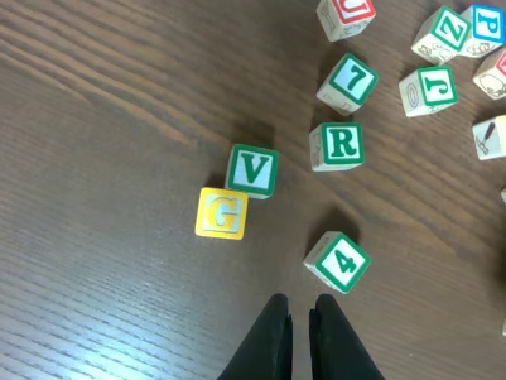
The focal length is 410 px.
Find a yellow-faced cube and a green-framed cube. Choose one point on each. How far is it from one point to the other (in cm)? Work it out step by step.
Yellow-faced cube: at (223, 203), depth ~ 26.1 cm
Green-framed cube: at (251, 173), depth ~ 26.7 cm
Gap in the image plane ~ 2.6 cm
Depth gap = 26.7 - 26.1 = 0.6 cm
Straight-line distance = sqrt(gap in the image plane**2 + depth gap**2) = sqrt(2.6**2 + 0.6**2) = 2.7 cm
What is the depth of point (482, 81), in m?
0.347
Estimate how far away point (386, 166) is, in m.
0.325
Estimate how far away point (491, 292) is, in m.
0.334
